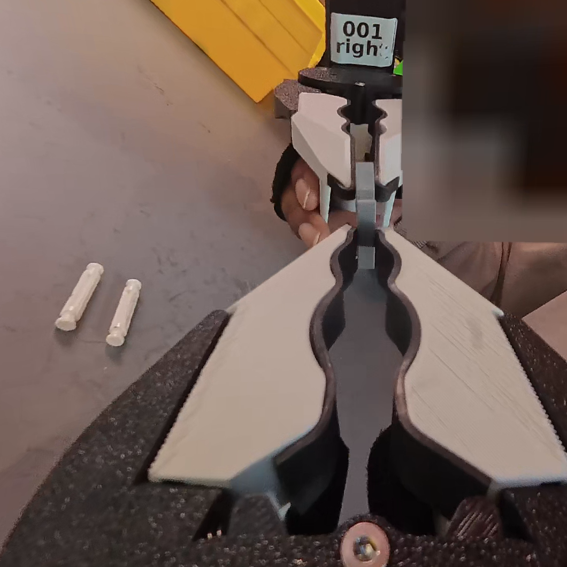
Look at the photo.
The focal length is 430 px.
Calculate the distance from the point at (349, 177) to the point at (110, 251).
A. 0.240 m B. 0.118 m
B

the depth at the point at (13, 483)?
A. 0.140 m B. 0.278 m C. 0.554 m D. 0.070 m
A

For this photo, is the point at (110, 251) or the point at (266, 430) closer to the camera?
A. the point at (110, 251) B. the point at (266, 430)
B

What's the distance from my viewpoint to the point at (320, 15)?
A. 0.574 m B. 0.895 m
A

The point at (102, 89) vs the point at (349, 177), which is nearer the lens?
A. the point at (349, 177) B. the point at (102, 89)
A

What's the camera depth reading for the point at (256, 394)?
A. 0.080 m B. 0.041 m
A

